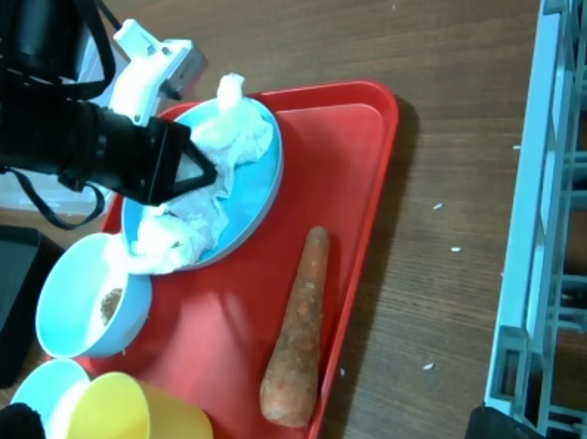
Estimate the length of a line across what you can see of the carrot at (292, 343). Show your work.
True size: about 11.1 cm
Edges: (286, 424), (299, 265)
Size in the image = sqrt((299 - 286)^2 + (424 - 265)^2) = 160 px
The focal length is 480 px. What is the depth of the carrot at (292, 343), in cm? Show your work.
Distance from the camera = focal length * true size / size in the image = 480 * 11.1 / 160 = 33.3 cm
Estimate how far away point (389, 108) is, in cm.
37.0
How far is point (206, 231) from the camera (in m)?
0.40
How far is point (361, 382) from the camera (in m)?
0.31
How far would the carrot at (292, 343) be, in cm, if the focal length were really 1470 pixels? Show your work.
Distance from the camera = focal length * true size / size in the image = 1470 * 11.1 / 160 = 102.0 cm
